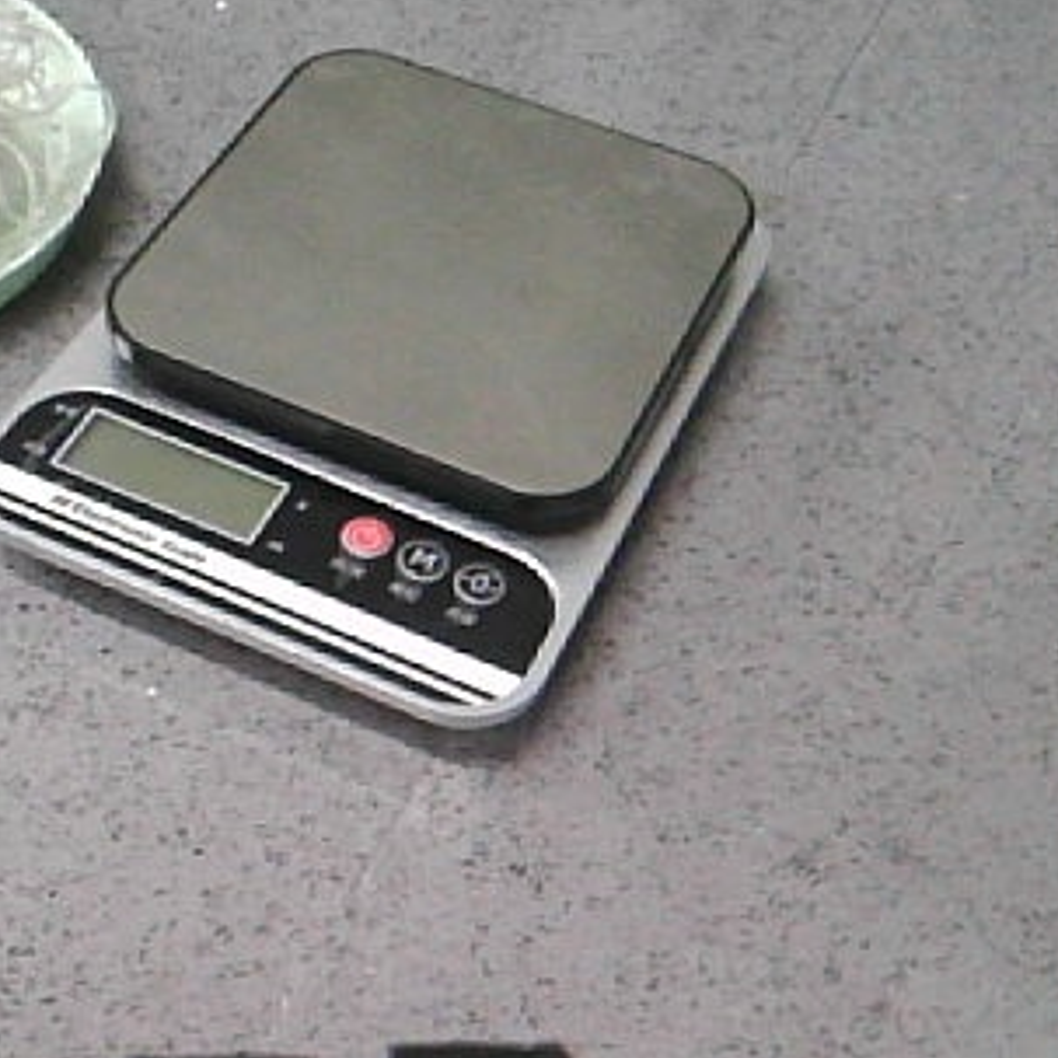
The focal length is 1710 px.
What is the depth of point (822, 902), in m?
0.38
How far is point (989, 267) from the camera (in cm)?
51.1
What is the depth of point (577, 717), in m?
0.40
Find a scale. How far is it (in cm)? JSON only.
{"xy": [364, 420], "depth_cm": 40.6}
